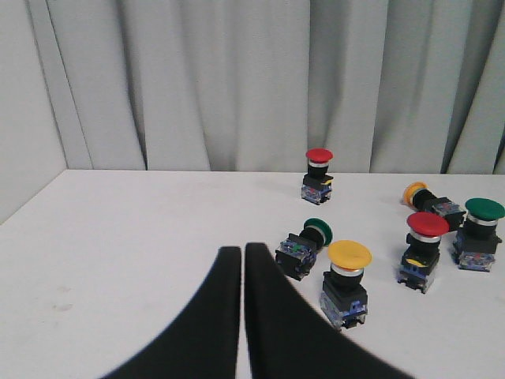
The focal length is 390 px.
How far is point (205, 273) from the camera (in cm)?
44.0
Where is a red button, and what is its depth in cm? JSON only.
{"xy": [427, 224], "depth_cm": 38.7}
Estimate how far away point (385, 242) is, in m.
0.49
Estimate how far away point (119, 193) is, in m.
0.62
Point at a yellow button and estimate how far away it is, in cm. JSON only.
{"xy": [348, 254], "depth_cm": 33.9}
